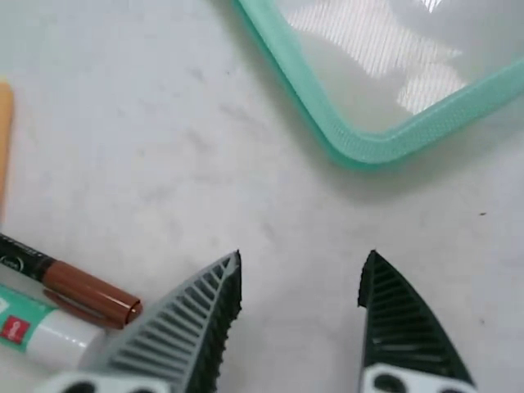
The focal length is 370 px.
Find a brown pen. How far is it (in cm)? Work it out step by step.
Location: (86, 296)
Edges: (56, 302), (73, 267)
Apparent size = √((73 − 56)² + (302 − 267)²) = 39 px
True size ≈ 1.5 cm
Distance from the camera = focal length × true size ÷ apparent size = 370 × 1.5 ÷ 39 = 14.2 cm
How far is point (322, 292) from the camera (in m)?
0.150
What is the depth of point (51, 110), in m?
0.188
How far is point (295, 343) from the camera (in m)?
0.148
